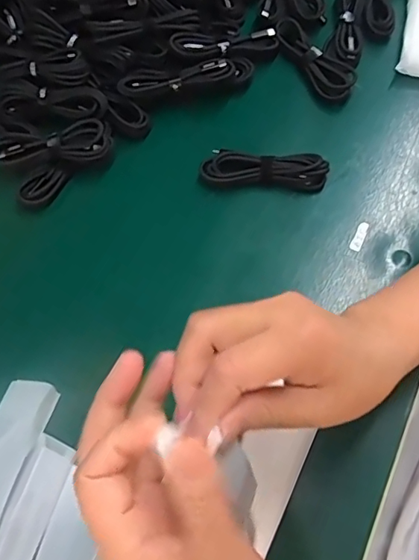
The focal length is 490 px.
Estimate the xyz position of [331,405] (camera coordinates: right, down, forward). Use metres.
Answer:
(0.062, 0.062, 0.255)

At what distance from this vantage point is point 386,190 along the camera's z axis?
0.435m

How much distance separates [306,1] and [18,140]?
0.335 meters

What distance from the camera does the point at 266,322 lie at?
0.810ft

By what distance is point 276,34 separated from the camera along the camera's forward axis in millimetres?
480

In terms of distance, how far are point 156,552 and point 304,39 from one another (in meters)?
0.461

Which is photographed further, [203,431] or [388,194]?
[388,194]

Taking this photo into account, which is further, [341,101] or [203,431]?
[341,101]

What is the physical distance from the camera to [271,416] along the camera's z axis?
25.0cm

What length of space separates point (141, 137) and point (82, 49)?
0.331 ft

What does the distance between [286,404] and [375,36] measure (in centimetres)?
41.6

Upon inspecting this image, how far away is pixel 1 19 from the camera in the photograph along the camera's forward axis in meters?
0.488

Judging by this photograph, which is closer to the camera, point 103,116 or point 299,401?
point 299,401

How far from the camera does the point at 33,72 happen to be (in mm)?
473

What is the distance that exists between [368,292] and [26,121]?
371mm

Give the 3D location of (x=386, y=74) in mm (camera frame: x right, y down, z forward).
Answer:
(184, -213, 474)

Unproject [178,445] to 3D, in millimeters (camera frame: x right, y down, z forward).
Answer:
(-12, 69, 223)

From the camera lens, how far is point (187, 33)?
1.535 ft

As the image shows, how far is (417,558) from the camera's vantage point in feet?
1.348

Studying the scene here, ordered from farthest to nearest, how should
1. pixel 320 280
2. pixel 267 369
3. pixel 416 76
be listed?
pixel 416 76 → pixel 320 280 → pixel 267 369

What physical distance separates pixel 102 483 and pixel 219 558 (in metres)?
0.059

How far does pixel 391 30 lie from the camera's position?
0.474 m

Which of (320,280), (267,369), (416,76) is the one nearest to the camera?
(267,369)
